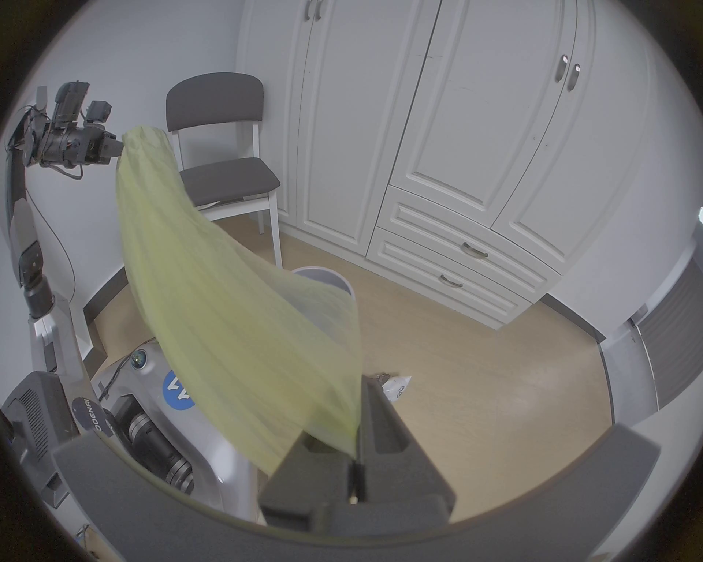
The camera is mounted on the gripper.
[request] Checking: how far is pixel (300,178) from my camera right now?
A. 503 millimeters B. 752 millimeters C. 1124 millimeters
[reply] B.
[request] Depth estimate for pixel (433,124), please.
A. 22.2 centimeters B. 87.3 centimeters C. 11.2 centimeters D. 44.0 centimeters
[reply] D.
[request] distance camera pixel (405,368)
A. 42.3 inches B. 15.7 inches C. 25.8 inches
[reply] C.
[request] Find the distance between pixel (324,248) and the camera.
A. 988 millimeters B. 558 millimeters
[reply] A.
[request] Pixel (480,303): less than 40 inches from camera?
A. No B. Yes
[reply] B.
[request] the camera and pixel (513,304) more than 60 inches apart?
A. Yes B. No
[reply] B.
